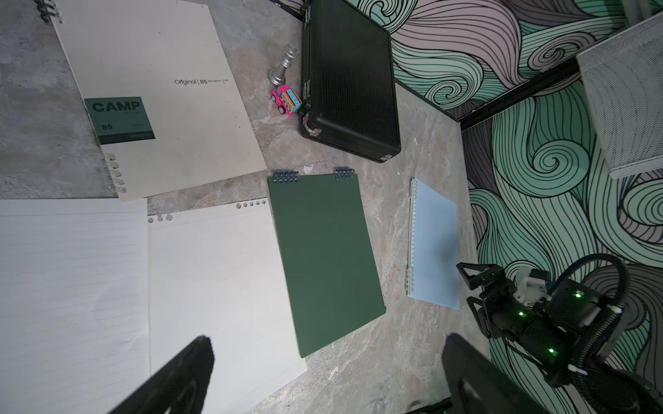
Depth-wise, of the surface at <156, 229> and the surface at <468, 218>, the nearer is the surface at <156, 229>.
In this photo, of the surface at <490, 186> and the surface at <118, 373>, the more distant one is the surface at <490, 186>.
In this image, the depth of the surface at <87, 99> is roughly 27.3 cm.
